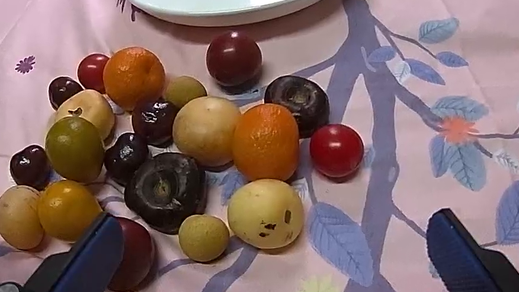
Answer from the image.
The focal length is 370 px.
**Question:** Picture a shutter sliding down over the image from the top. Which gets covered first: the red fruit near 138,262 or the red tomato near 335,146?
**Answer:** the red tomato

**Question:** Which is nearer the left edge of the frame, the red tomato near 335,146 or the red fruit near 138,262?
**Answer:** the red fruit

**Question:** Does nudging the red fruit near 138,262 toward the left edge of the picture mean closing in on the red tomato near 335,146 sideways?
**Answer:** no

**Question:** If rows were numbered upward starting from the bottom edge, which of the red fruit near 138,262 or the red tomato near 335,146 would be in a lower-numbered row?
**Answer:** the red fruit

